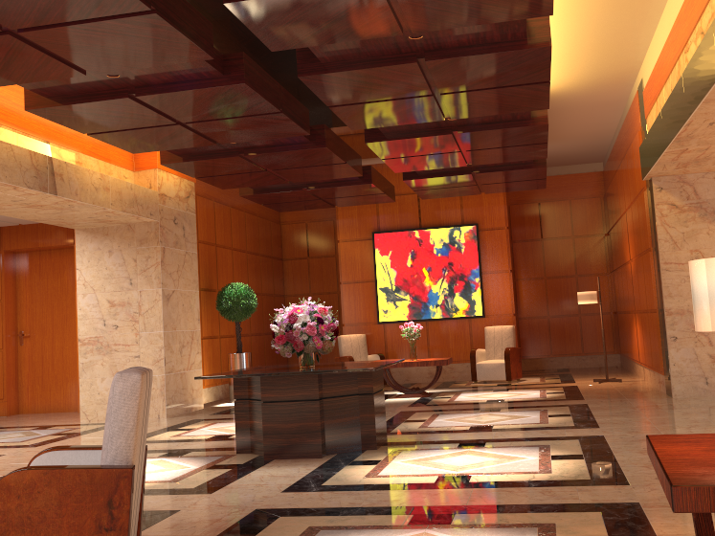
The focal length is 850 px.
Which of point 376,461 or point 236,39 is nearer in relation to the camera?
point 376,461

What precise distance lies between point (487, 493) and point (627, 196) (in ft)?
28.6

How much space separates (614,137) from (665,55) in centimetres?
621

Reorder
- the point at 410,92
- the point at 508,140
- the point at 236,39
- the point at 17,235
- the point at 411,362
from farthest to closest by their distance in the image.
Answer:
the point at 17,235 → the point at 411,362 → the point at 508,140 → the point at 236,39 → the point at 410,92

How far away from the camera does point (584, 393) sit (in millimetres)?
11643

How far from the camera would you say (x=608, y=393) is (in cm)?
1143

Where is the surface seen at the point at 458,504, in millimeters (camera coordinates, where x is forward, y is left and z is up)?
(5098, -600, -1412)

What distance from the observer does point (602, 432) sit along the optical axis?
781cm

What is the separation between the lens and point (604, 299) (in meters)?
17.2

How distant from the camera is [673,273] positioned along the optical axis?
10444 millimetres

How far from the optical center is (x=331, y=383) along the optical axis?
7494 mm

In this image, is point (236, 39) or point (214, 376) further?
point (236, 39)

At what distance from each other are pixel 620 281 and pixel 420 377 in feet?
13.2

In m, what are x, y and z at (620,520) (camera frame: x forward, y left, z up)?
(4.48, -1.38, -1.32)

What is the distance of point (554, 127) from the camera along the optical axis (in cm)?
1396

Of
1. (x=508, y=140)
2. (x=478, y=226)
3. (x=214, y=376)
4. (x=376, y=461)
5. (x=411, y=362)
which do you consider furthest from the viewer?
(x=478, y=226)

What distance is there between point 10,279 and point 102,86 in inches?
297

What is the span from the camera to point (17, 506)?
3.45m

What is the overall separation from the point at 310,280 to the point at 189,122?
396 inches

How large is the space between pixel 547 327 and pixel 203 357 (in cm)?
732

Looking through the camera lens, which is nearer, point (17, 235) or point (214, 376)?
point (214, 376)

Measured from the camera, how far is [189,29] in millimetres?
6272

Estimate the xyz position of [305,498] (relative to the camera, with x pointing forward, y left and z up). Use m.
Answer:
(5.59, 0.34, -1.50)
